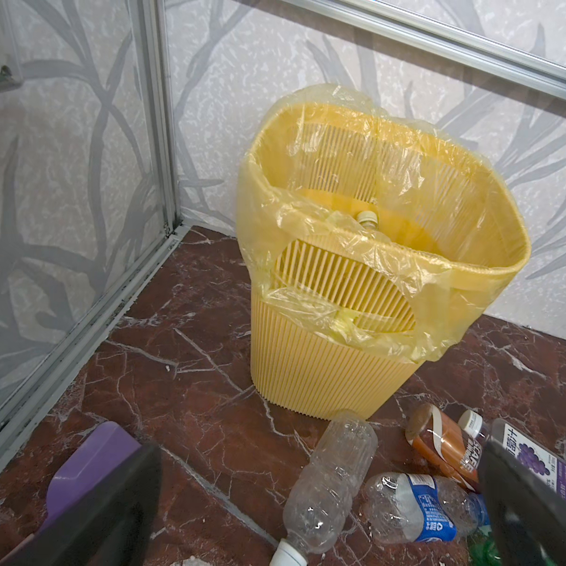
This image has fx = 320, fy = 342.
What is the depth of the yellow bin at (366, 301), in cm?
24.4
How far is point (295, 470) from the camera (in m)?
0.388
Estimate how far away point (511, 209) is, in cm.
30.4
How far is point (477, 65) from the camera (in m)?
0.405
